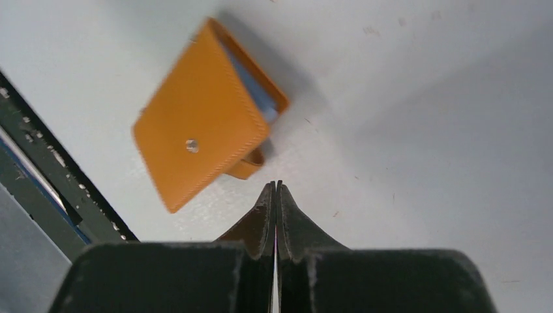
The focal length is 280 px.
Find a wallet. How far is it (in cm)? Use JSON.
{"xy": [214, 107], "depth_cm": 15.9}
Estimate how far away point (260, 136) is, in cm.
14.7
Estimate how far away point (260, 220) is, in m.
0.09
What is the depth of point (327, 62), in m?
0.16
